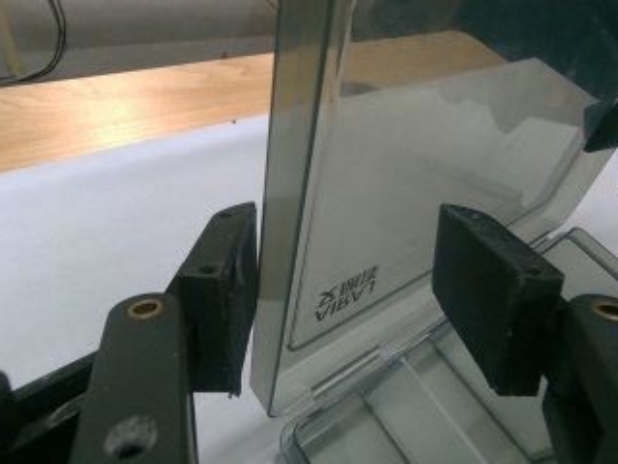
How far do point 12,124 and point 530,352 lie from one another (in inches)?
11.89

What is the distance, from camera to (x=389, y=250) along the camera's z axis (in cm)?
13.0

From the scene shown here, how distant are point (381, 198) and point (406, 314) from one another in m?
0.073

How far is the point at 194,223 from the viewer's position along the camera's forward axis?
21.7 cm

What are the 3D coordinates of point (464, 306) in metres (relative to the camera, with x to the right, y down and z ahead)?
(0.034, 0.016, 0.091)

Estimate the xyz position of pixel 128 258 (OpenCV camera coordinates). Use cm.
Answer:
(-8.5, 1.2, 19.5)

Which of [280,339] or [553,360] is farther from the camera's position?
[280,339]

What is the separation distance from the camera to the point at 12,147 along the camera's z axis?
0.246 meters

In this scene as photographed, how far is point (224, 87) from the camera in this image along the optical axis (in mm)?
337

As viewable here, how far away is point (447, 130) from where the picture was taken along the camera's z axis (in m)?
0.115

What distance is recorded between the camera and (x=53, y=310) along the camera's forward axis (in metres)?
0.172

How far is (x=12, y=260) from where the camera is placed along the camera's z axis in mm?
181

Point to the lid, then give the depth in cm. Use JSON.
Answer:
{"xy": [437, 163], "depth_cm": 12.3}

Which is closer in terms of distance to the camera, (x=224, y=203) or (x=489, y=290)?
(x=489, y=290)

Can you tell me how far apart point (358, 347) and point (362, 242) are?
51 millimetres

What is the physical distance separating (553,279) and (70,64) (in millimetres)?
1599

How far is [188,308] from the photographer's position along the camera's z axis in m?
0.076

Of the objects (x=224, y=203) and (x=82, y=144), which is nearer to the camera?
(x=224, y=203)
